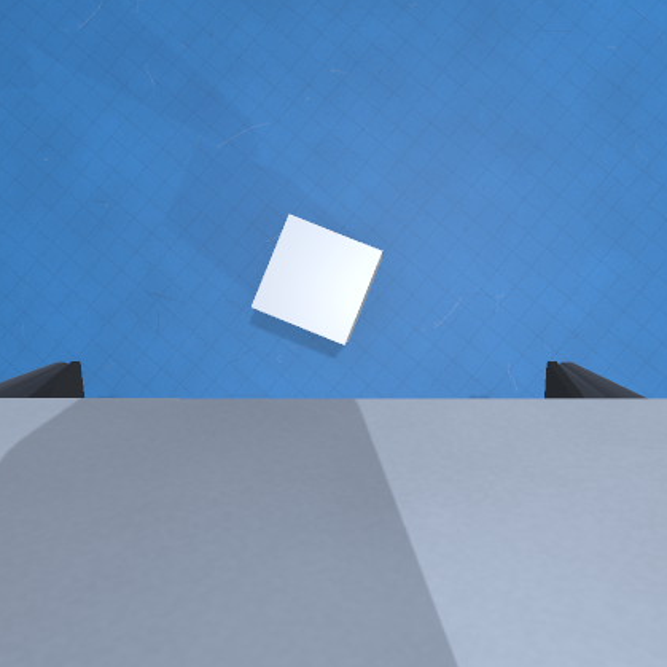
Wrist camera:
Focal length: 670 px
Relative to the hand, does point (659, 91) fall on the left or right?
Right.
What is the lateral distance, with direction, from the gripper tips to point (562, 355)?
0.077 metres right.
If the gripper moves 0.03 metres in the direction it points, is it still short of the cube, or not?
Yes.
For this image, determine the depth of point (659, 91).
0.224 metres.
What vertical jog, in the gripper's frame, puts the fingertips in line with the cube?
0.011 metres up.
